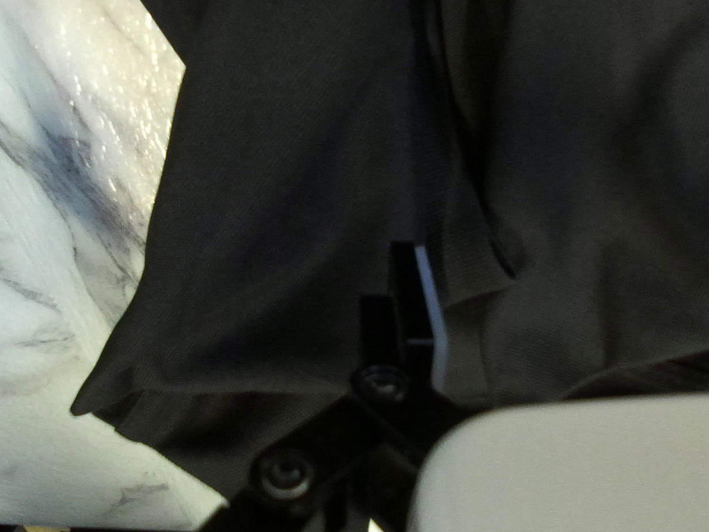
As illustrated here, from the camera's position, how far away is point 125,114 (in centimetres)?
21.0

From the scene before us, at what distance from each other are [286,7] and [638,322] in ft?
0.42

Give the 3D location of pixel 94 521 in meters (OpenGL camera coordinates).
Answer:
(-0.155, -0.152, -0.362)

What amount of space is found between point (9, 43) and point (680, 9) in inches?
7.93

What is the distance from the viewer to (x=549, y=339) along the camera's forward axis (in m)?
0.18

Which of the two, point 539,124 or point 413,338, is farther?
point 539,124

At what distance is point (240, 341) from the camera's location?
0.20m

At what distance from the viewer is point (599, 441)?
0.240 feet

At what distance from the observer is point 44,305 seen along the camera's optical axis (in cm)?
27.1

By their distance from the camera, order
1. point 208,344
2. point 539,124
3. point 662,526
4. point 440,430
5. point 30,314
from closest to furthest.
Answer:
point 662,526, point 440,430, point 539,124, point 208,344, point 30,314

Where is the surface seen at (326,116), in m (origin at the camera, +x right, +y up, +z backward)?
(-0.008, 0.041, -0.170)

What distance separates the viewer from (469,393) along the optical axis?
198 mm

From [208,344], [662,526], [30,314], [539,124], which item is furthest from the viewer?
[30,314]

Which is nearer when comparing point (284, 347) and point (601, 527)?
point (601, 527)

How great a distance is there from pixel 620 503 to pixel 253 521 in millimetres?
49

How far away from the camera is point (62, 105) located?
0.702 feet

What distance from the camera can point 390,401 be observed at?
9.9 cm

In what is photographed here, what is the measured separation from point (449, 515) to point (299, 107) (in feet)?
0.41

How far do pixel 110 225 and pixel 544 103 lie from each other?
166 millimetres

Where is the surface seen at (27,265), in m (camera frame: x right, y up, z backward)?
(-0.141, 0.000, -0.261)

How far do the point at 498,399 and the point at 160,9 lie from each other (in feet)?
0.51

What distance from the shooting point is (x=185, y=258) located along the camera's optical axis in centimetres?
18.3

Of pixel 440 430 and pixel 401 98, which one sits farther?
pixel 401 98
